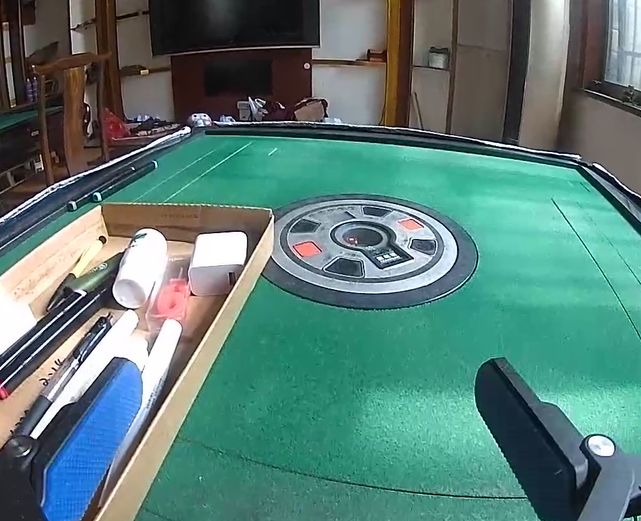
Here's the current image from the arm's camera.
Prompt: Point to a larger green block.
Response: larger green block not found

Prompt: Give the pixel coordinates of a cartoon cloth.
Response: cartoon cloth not found

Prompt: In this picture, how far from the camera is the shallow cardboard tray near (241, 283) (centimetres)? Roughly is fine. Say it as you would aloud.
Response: twenty-eight centimetres

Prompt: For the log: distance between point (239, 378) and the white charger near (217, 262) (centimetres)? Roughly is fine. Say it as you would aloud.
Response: ten centimetres

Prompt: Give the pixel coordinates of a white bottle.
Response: (141, 268)

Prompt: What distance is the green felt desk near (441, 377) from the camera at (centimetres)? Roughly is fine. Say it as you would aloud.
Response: twenty-four centimetres

